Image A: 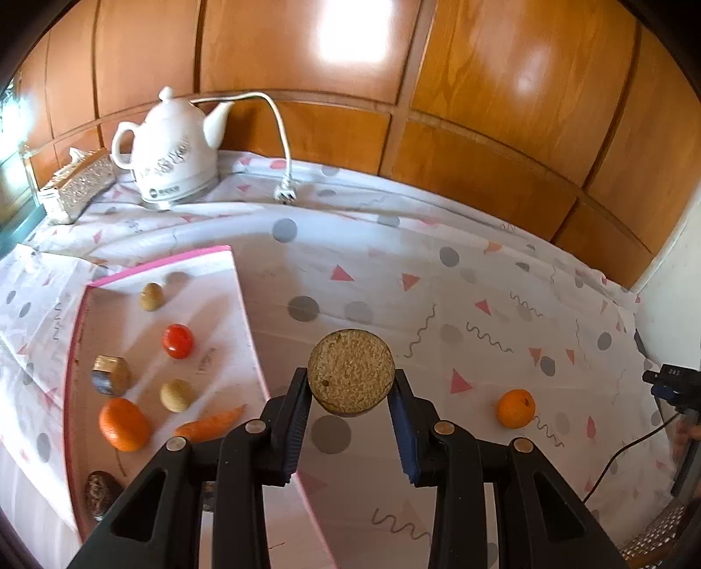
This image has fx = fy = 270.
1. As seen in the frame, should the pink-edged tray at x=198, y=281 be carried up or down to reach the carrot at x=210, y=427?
down
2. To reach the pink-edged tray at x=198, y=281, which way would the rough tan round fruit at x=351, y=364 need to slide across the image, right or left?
left
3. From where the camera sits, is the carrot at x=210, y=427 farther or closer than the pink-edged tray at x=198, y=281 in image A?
closer
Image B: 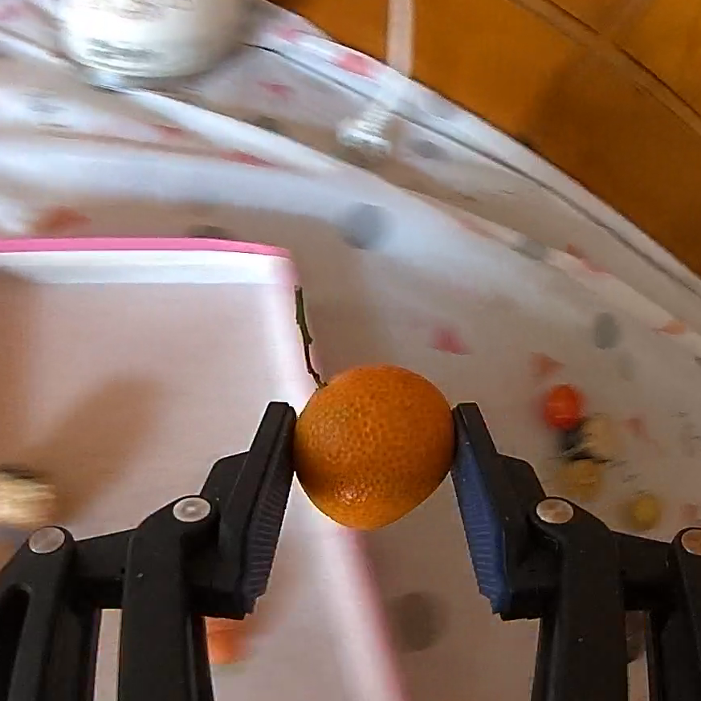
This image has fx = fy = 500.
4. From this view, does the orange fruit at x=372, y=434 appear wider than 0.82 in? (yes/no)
Yes.
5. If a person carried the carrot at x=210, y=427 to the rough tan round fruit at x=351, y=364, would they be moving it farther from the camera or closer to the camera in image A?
closer
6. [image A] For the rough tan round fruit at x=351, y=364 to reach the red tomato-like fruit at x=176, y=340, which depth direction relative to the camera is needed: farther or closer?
farther
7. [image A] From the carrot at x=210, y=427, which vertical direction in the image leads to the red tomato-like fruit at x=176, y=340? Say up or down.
up
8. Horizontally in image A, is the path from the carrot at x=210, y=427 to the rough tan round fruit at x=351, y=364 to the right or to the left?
right
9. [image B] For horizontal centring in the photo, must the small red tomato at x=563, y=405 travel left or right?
left
